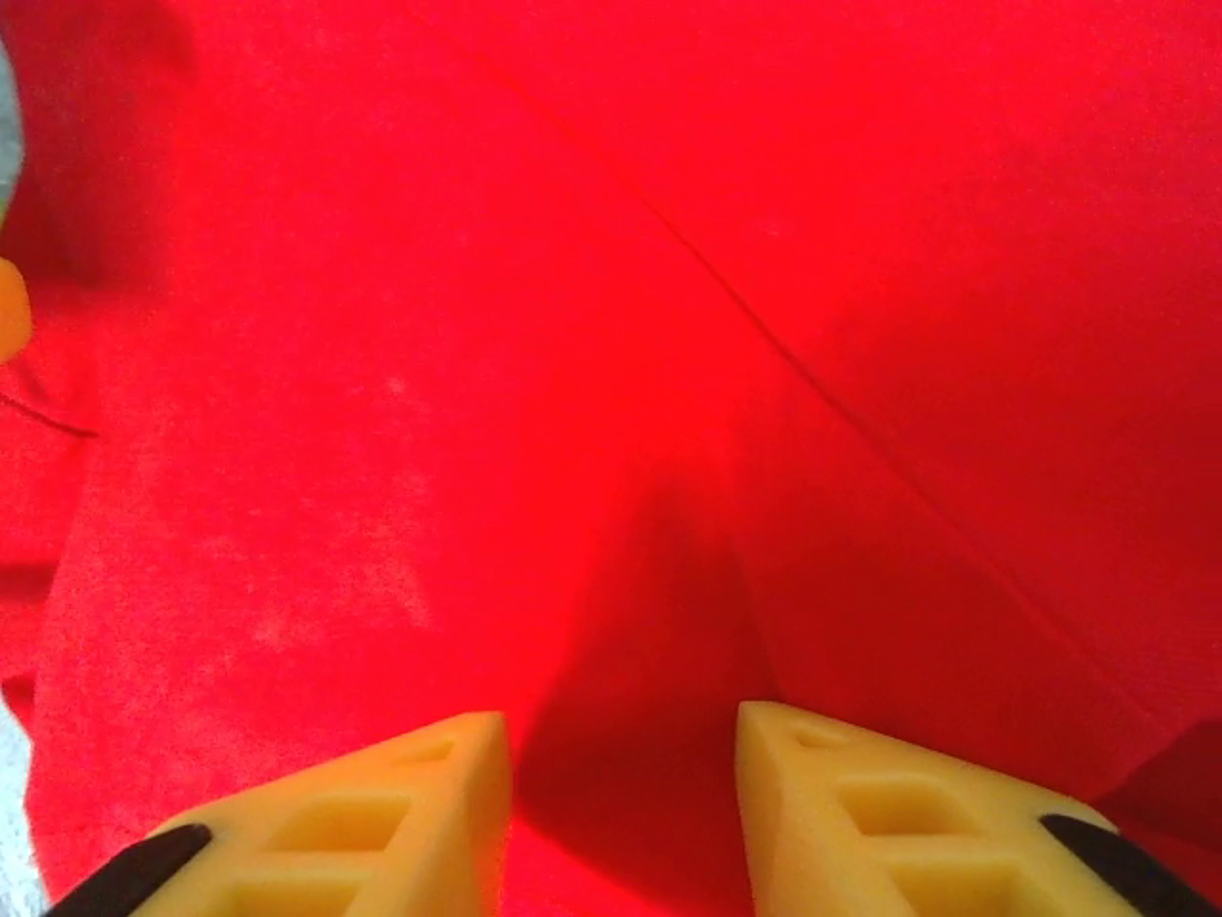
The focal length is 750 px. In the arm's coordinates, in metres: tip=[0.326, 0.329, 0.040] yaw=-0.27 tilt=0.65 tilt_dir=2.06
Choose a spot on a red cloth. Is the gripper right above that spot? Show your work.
Red cloth: pixel (631, 367)
Going straight down, the gripper lands at: (652, 720)
Error right in the image ≈ -0.003 m
Error up in the image ≈ 0.048 m
Image right, in the arm's axes = (cos(yaw), sin(yaw)) = (cos(-0.27), sin(-0.27)) = (0.964, -0.267)
Image up, in the arm's axes = (-sin(yaw), cos(yaw)) = (0.267, 0.964)
Move = error right × image right + error up × image up = -0.003 × (0.964, -0.267) + 0.048 × (0.267, 0.964) = (0.010, 0.047) m
Target = tip + move = (0.326, 0.329) + (0.010, 0.047) = (0.336, 0.376) m
Distance to move = √(0.010² + 0.047²) = 0.048 m
Lined up (within 0.02 m)? 0.048 ≥ 0.02, so no
